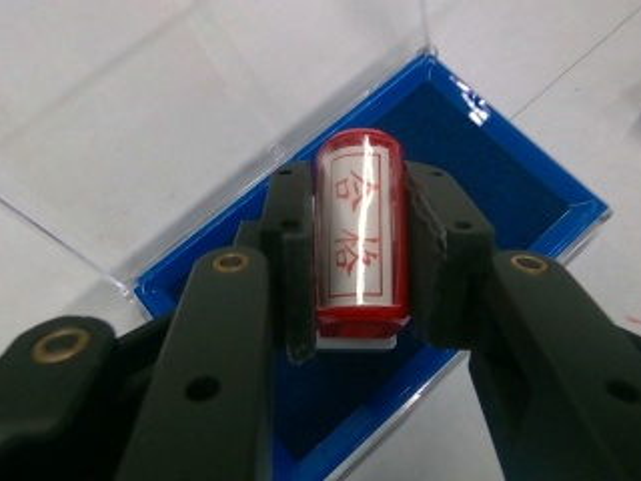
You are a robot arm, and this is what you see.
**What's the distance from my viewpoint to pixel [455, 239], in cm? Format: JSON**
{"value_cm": 8.0}

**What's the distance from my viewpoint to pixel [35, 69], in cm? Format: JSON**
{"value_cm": 18.7}

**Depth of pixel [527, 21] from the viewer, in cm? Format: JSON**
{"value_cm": 17.6}

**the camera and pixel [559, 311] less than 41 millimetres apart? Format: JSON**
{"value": false}

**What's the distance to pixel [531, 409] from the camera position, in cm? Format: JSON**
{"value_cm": 6.2}

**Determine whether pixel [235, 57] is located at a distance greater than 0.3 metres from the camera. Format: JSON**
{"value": false}

